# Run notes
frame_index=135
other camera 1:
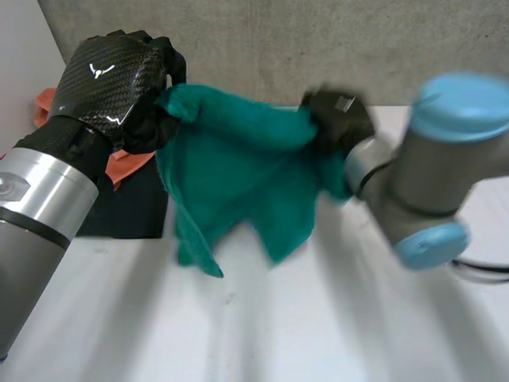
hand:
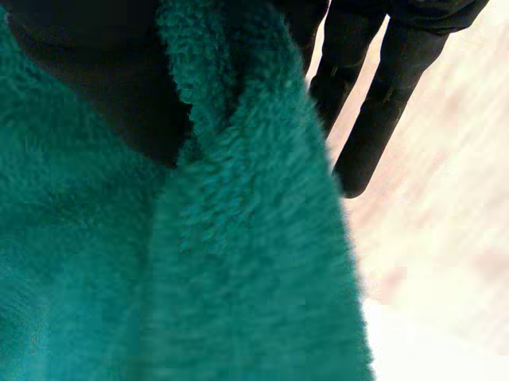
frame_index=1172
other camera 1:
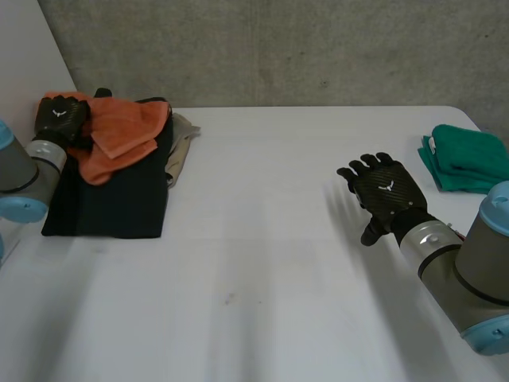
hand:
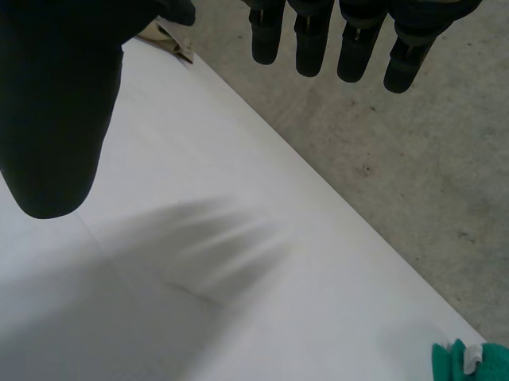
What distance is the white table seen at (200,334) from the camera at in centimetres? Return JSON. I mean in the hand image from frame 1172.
{"estimate_cm": 17.6}
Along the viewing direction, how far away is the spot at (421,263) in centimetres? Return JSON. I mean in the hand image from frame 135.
{"estimate_cm": 54.5}
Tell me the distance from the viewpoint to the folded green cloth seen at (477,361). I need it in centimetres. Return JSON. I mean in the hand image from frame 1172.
{"estimate_cm": 31.7}
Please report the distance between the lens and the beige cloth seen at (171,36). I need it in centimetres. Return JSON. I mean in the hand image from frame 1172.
{"estimate_cm": 55.8}
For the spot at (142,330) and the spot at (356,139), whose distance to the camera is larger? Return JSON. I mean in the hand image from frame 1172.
{"estimate": "spot at (356,139)"}
